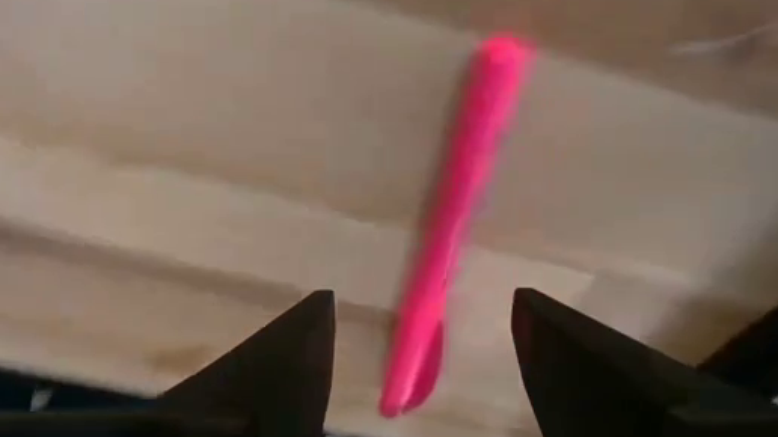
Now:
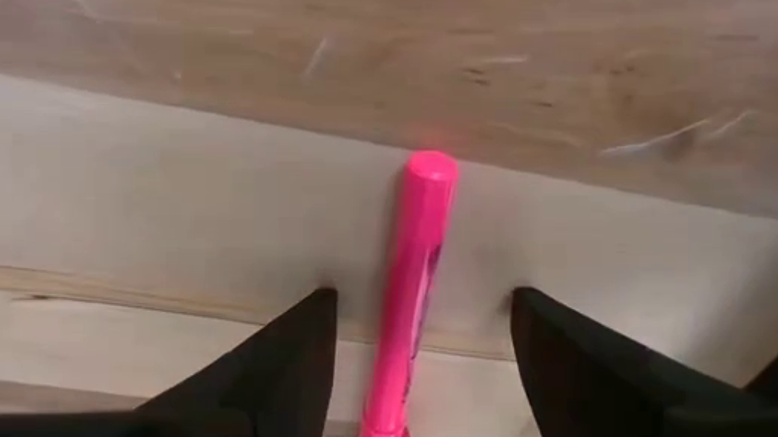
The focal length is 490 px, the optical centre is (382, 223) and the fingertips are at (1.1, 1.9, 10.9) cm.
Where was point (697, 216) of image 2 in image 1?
[752, 125]
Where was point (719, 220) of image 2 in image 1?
[774, 132]
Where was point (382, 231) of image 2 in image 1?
[445, 117]
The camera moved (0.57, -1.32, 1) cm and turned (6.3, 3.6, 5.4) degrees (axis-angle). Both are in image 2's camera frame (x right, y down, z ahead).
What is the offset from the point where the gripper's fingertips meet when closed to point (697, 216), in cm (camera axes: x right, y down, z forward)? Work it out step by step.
Same point in image 1: (752, 125)
Lens distortion: small
Corrected for the turn = (752, 125) rotated by (-6.3, -3.6, -5.4) degrees = (692, 152)
Disparity in y = 152 − 216 = -64 px
Pixels from centre = 152 − 223 = -71 px
Depth = (focal length × move down − pixels from centre × move ahead) ÷ disparity = (490 × (-1.32) − (-71) × 1) ÷ (-64) = (-646.8 − (-71)) ÷ (-64) = -575.8 ÷ (-64) = 9.0 cm
Right of the camera = (x − centre x) × depth ÷ focal length = (697 − 382) × 9.0 ÷ 490 = 5.8 cm
Down from the camera = (y − centre y) × depth ÷ focal length = (216 − 223) × 9.0 ÷ 490 = -0.1 cm
Offset = (right, down, depth) − fingertips = (5.8, -0.1, 9.0) − (1.1, 1.9, 10.9) = (4.7, -2.0, -1.9) cm
Would the fingertips close on that exact spot? no
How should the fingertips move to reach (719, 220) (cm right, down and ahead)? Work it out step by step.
Same point in image 1: (774, 132)
Lens distortion: small
Corrected for the turn = (774, 132) rotated by (-6.3, -3.6, -5.4) degrees = (713, 157)
Disparity in y = 157 − 220 = -63 px
Pixels from centre = 157 − 223 = -66 px
Depth = (focal length × move down − pixels from centre × move ahead) ÷ disparity = (490 × (-1.32) − (-66) × 1) ÷ (-63) = (-646.8 − (-66)) ÷ (-63) = -580.8 ÷ (-63) = 9.2 cm
Right of the camera = (x − centre x) × depth ÷ focal length = (719 − 382) × 9.2 ÷ 490 = 6.3 cm
Down from the camera = (y − centre y) × depth ÷ focal length = (220 − 223) × 9.2 ÷ 490 = -0.1 cm
Offset = (right, down, depth) − fingertips = (6.3, -0.1, 9.2) − (1.1, 1.9, 10.9) = (5.2, -2.0, -1.7) cm
Would the fingertips close on that exact spot? no
